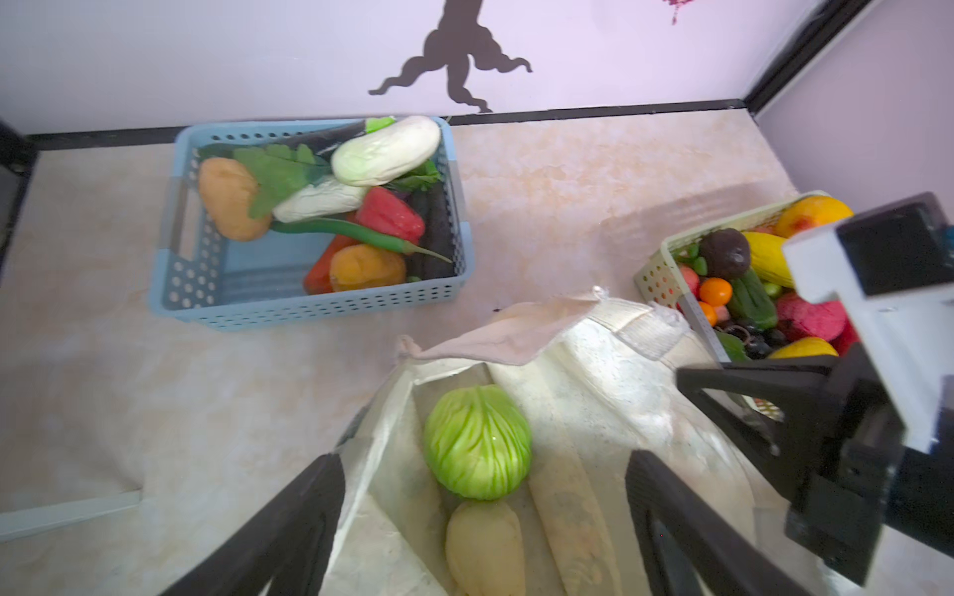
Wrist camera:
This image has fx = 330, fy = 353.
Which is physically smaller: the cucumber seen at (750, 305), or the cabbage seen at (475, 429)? the cucumber
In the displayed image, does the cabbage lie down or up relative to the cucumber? down
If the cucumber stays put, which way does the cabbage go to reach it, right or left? right
